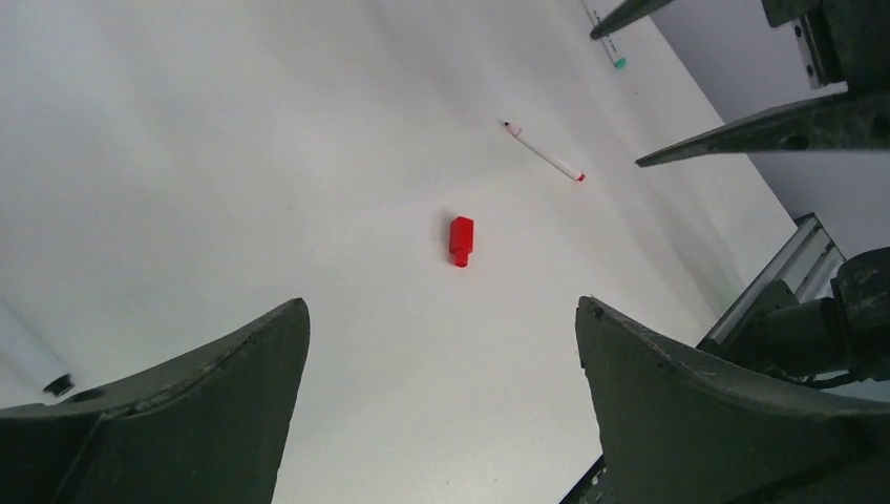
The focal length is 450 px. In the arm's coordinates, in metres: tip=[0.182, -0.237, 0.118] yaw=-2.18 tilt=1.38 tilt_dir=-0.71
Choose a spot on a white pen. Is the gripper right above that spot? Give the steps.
White pen: at (514, 130)
Where the gripper would land: (343, 374)
Offset right in the image: about 0.126 m
Offset up in the image: about 0.217 m
Image right, in the arm's axes = (cos(yaw), sin(yaw)) = (cos(-2.18), sin(-2.18)) = (-0.572, -0.820)
Image up, in the arm's axes = (-sin(yaw), cos(yaw)) = (0.820, -0.572)
Move = offset right * image right + offset up * image up = 0.126 * (-0.572, -0.820) + 0.217 * (0.820, -0.572) = (0.106, -0.227) m
Goal = tip + move = (0.182, -0.237) + (0.106, -0.227) = (0.288, -0.464) m
Distance to move = sqrt(0.106^2 + (-0.227)^2) = 0.251 m
Lined up (within 0.02 m)? 0.251 >= 0.02, so no
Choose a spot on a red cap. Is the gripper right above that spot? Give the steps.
Red cap: at (462, 225)
Where the gripper would land: (343, 374)
Offset right in the image: about 0.068 m
Offset up in the image: about 0.105 m
Image right, in the arm's axes = (cos(yaw), sin(yaw)) = (cos(-2.18), sin(-2.18)) = (-0.572, -0.820)
Image up, in the arm's axes = (-sin(yaw), cos(yaw)) = (0.820, -0.572)
Move = offset right * image right + offset up * image up = 0.068 * (-0.572, -0.820) + 0.105 * (0.820, -0.572) = (0.047, -0.116) m
Goal = tip + move = (0.182, -0.237) + (0.047, -0.116) = (0.229, -0.353) m
Distance to move = sqrt(0.047^2 + (-0.116)^2) = 0.125 m
Lined up (within 0.02 m)? 0.125 >= 0.02, so no
